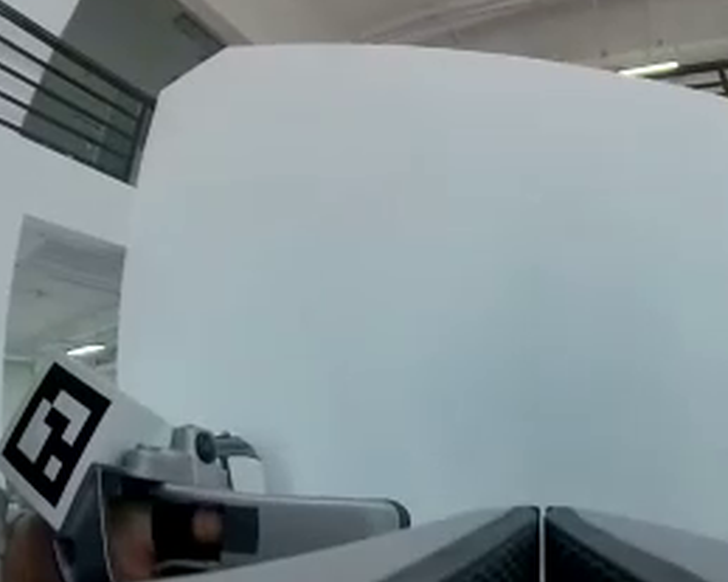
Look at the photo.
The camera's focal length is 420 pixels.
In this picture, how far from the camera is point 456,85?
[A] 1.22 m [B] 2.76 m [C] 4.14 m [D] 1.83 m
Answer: D
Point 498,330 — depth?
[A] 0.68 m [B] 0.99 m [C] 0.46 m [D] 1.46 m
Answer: D
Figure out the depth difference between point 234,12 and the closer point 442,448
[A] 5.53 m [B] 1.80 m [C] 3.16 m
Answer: C
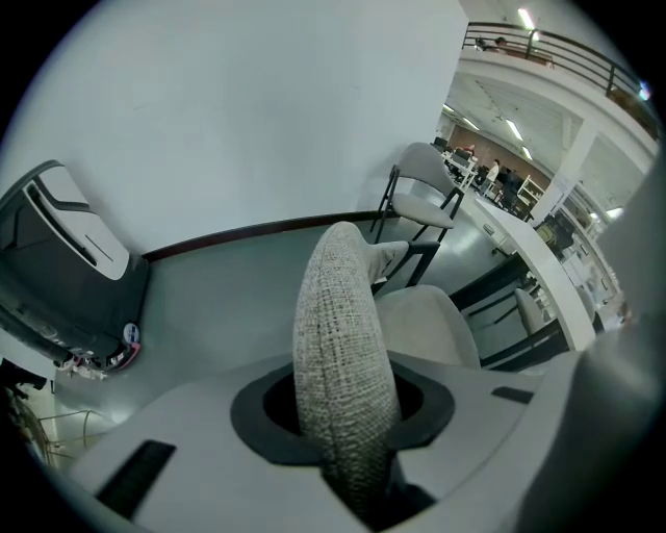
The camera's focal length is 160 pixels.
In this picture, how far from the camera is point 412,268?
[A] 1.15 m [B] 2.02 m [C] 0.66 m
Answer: A
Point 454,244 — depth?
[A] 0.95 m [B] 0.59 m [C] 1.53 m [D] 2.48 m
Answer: C
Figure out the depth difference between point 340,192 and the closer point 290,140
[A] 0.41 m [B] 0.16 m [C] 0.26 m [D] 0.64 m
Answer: A
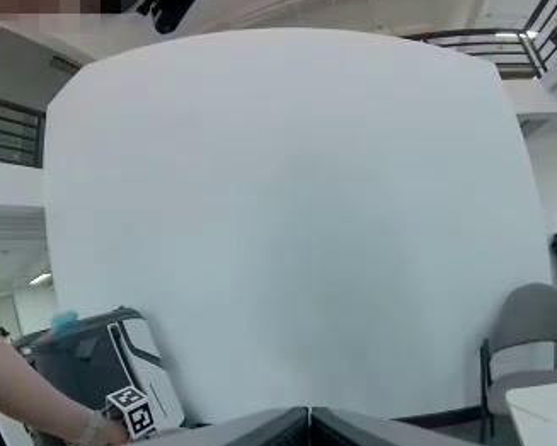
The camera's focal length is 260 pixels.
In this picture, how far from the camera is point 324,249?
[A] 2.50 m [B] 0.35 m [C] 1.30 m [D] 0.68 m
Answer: C
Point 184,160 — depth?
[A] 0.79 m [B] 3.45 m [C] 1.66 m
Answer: C
